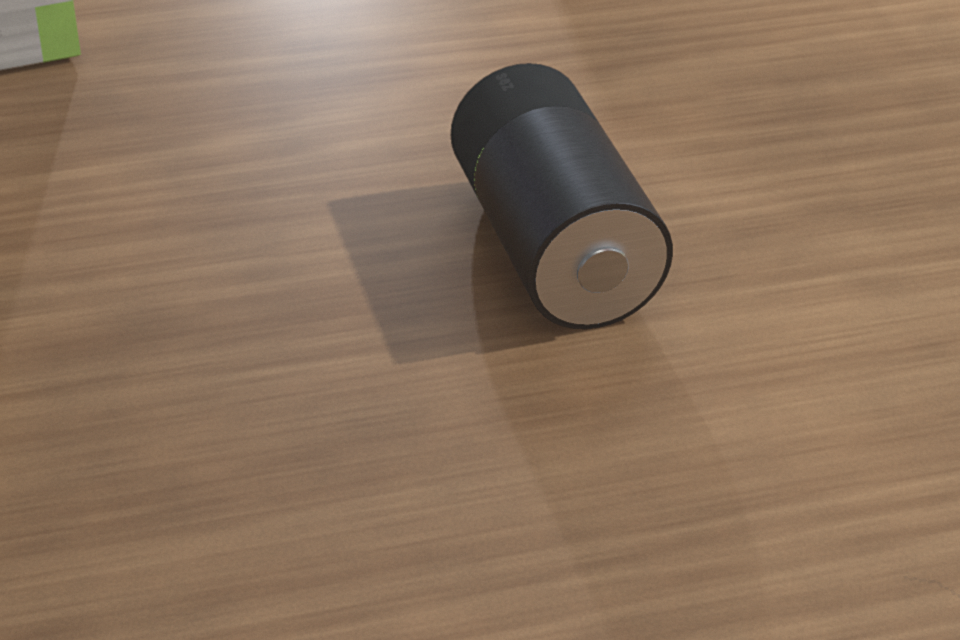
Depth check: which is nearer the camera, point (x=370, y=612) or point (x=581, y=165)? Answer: Point (x=370, y=612)
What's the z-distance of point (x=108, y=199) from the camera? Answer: Approximately 47.2 centimetres
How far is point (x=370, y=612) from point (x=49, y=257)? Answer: Approximately 13.7 centimetres
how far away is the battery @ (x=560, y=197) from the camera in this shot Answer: Approximately 41.7 centimetres
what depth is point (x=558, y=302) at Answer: Approximately 42.4 centimetres
